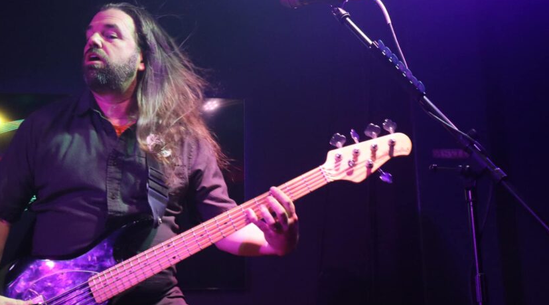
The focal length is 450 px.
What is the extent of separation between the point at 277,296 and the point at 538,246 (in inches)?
71.5

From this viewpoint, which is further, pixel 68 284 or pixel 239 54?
pixel 239 54

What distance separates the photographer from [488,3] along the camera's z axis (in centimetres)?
356

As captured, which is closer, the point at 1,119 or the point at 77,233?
the point at 77,233

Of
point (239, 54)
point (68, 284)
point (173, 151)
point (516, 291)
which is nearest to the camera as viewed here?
point (68, 284)

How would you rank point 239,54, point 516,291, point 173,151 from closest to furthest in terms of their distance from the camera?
1. point 173,151
2. point 516,291
3. point 239,54

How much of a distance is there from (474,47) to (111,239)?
3.04 metres

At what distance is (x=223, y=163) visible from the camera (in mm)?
3380

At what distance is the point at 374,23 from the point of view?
3.73m

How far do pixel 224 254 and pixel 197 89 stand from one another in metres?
1.29

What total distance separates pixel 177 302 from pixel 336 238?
6.09 ft

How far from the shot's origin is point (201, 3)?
379 cm

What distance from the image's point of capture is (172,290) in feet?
5.87

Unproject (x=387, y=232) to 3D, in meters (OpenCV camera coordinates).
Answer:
(0.79, 0.56, 3.25)

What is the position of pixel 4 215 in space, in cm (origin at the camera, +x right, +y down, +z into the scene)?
(-111, 26, 179)

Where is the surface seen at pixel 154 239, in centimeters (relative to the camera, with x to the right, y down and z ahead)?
(-48, 35, 179)

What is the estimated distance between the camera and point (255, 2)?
3910 mm

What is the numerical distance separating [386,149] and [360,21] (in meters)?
1.97

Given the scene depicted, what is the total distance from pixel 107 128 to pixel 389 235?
2.11 m

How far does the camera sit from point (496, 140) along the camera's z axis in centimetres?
331

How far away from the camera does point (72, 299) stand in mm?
1578

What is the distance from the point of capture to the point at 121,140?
198 centimetres

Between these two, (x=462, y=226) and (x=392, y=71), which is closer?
(x=392, y=71)
